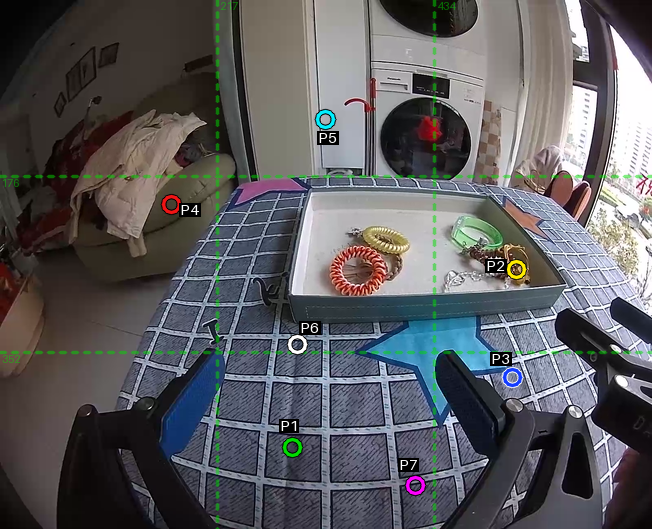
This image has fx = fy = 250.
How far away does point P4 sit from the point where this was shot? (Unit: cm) 75.2
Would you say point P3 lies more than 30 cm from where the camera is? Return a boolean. false
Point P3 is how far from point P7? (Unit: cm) 11.9
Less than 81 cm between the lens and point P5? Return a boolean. false
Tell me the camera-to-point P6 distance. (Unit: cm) 19.9
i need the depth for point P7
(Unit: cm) 11.1
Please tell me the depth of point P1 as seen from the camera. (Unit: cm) 13.7
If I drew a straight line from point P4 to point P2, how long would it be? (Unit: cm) 97.4
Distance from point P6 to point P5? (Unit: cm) 125.8
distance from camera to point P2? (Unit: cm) 23.2
